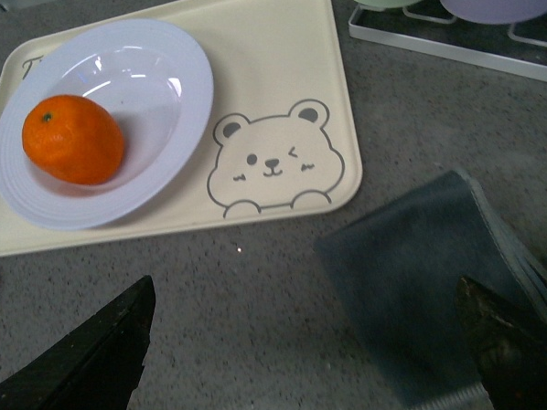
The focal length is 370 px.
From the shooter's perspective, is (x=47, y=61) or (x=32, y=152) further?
(x=47, y=61)

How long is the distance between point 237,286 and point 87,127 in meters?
0.172

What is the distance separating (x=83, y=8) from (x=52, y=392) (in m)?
0.523

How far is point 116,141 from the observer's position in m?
0.312

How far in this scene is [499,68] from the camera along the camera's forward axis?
0.292 metres

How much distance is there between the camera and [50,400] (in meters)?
0.059

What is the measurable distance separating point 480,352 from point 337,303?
0.167 m

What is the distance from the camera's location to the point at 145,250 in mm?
302

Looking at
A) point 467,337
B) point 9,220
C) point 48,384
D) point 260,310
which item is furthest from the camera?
point 9,220

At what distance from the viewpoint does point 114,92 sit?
37.3cm

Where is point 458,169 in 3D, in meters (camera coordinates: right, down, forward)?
(0.128, -0.025, 0.252)

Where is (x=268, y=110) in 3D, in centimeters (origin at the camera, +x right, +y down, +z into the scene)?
(-0.5, -8.5, 32.7)

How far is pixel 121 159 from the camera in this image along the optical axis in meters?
0.325

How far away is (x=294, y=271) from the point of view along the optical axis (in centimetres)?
26.9

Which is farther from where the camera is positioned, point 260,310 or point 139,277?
point 139,277

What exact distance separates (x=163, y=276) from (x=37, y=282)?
12.3 cm

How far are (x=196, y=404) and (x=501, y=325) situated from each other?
0.749ft

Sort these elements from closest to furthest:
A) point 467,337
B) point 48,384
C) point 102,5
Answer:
point 48,384
point 467,337
point 102,5

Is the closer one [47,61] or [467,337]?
[467,337]

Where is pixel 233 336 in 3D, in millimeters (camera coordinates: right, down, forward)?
(-29, 95, 262)

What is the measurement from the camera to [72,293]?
0.302m

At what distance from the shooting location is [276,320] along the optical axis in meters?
0.260

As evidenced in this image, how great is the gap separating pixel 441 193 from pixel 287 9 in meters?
0.250
